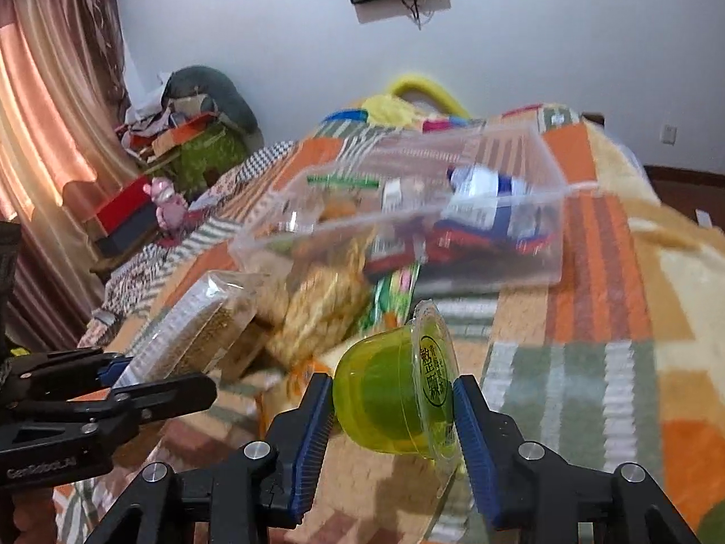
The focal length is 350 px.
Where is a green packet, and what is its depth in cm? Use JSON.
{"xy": [392, 293], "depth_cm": 22.3}
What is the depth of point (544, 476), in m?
0.063
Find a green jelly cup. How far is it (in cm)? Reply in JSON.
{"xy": [392, 395], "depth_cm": 9.6}
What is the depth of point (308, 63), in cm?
136.8
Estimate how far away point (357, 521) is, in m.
0.140
